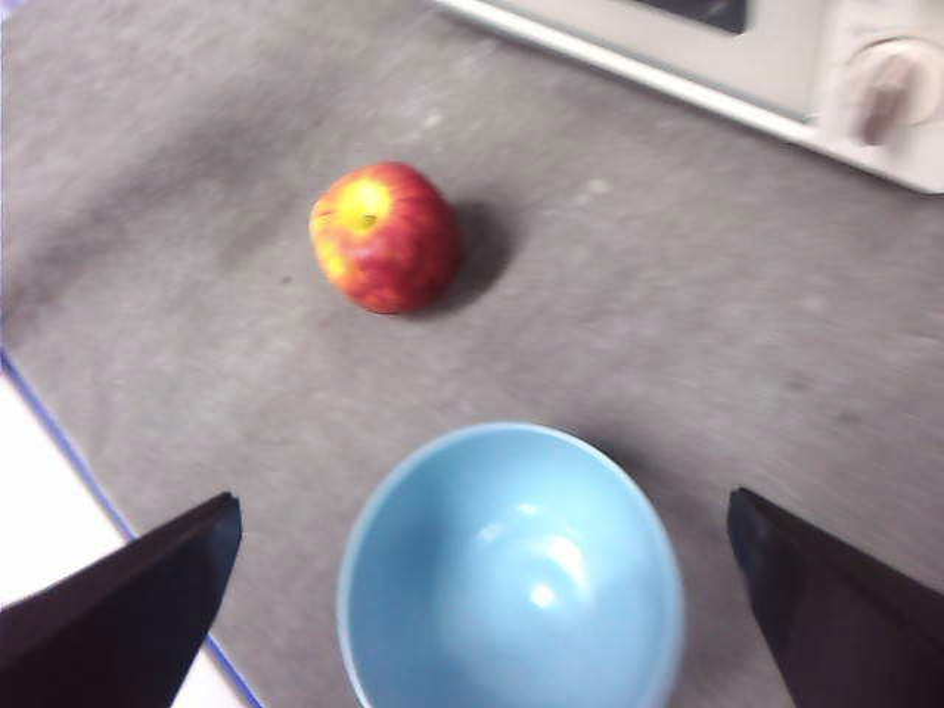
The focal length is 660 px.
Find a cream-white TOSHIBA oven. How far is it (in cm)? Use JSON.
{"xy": [841, 77], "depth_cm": 26.6}
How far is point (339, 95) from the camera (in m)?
0.459
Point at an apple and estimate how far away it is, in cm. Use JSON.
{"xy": [385, 232], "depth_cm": 31.2}
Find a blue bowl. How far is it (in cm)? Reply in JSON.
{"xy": [509, 571], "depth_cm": 28.9}
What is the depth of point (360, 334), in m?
0.367
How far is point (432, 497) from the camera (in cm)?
27.9
